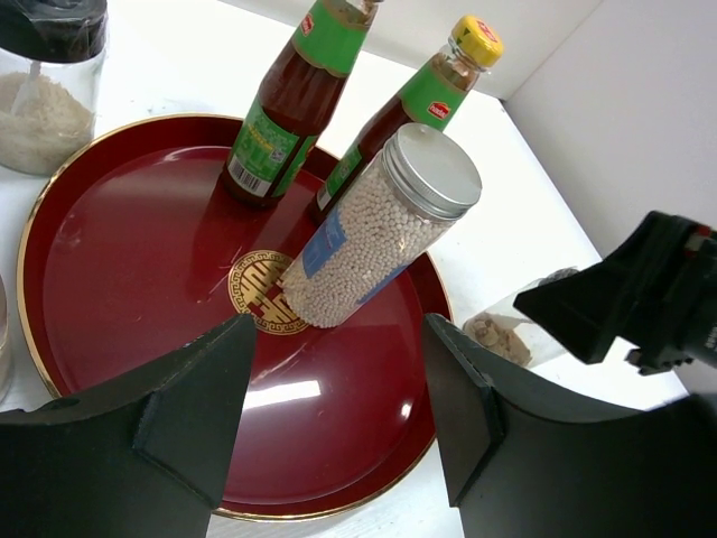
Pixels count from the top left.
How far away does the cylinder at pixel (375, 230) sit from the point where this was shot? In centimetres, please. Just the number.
23.8

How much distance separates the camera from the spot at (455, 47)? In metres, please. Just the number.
0.259

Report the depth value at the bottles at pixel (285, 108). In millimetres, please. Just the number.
277

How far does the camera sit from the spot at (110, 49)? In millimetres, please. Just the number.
362

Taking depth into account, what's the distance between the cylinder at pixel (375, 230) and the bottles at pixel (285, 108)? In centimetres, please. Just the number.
10.7

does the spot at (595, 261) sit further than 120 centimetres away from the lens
no

